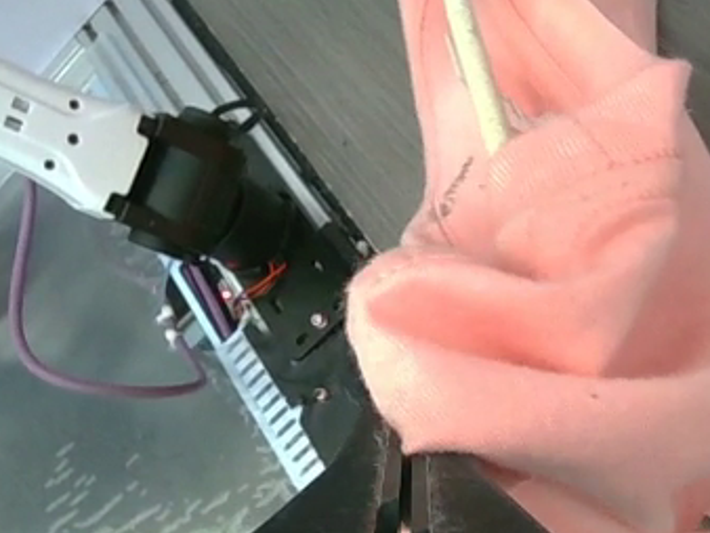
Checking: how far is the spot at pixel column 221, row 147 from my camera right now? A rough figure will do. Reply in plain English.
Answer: Around 493 millimetres.
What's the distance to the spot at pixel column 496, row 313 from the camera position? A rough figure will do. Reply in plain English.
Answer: 135 millimetres from the camera.
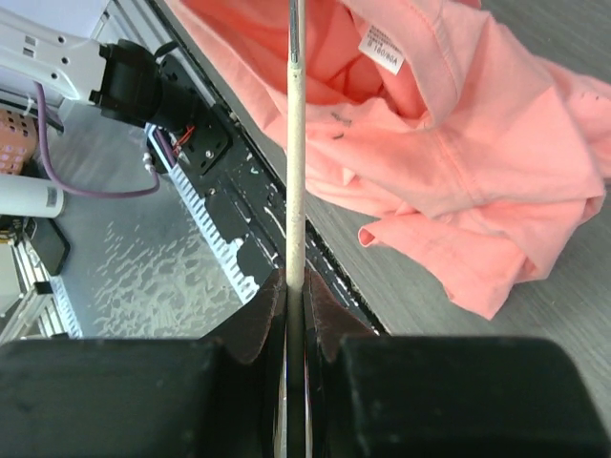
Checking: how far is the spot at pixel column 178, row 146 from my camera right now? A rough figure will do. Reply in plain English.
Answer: Around 534 millimetres.
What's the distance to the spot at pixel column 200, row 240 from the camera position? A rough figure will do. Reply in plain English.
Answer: 510 millimetres from the camera.
